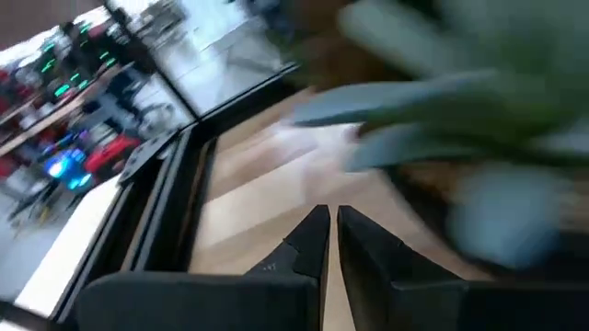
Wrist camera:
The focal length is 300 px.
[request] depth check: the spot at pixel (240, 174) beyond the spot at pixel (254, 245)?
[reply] Yes
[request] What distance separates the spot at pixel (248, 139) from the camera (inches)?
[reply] 9.7 inches
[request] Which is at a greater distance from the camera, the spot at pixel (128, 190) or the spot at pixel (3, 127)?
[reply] The spot at pixel (3, 127)
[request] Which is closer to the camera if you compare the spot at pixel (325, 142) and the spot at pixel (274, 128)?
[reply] The spot at pixel (325, 142)
